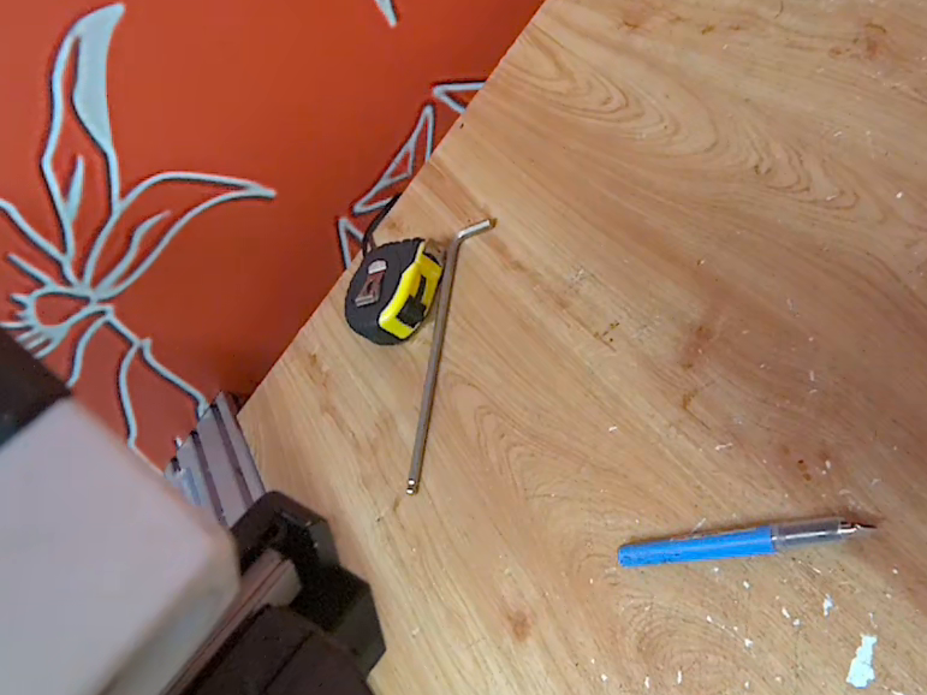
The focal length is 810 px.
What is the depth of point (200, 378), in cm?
70.8
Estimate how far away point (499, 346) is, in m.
0.52
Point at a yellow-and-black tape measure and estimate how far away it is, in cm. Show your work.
Location: (392, 289)
Opposite edges: (367, 339), (418, 238)
Span in pixels = sqrt((418 - 367)**2 + (339 - 238)**2) = 113 px
Real span ~ 7.6 cm
Distance = focal length * real span / span in pixels = 810 * 7.6 / 113 = 54.5 cm
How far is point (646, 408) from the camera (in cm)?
43.5
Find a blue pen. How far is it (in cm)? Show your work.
Location: (792, 534)
Opposite edges: (618, 560), (872, 525)
Span in pixels = sqrt((872 - 618)**2 + (560 - 525)**2) = 256 px
Real span ~ 11.9 cm
Distance = focal length * real span / span in pixels = 810 * 11.9 / 256 = 37.7 cm
